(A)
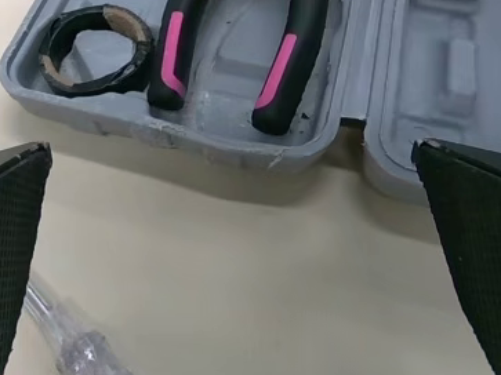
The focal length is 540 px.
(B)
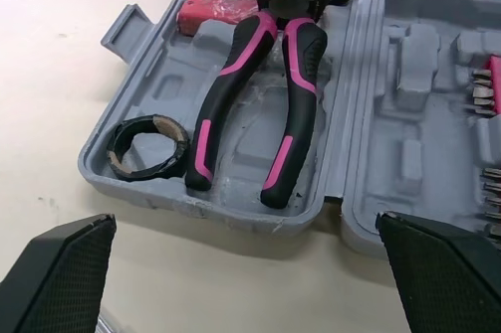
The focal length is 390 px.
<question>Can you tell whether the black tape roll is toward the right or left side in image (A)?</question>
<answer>left</answer>
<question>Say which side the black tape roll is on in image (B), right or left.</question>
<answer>left</answer>
